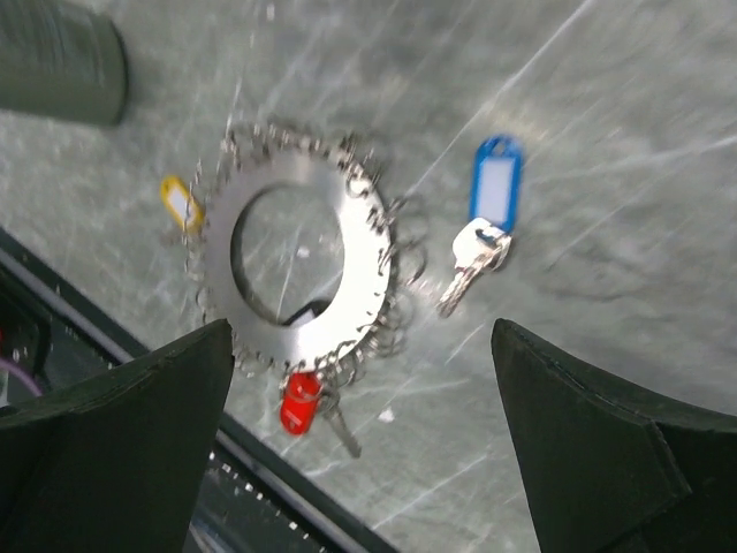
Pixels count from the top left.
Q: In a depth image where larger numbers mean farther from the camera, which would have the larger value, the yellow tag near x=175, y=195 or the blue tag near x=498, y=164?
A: the yellow tag
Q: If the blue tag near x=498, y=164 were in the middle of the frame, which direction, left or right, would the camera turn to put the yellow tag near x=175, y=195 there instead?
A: left
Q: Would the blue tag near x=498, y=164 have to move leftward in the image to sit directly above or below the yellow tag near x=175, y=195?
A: yes
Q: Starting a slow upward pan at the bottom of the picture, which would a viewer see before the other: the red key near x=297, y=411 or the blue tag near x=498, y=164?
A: the red key
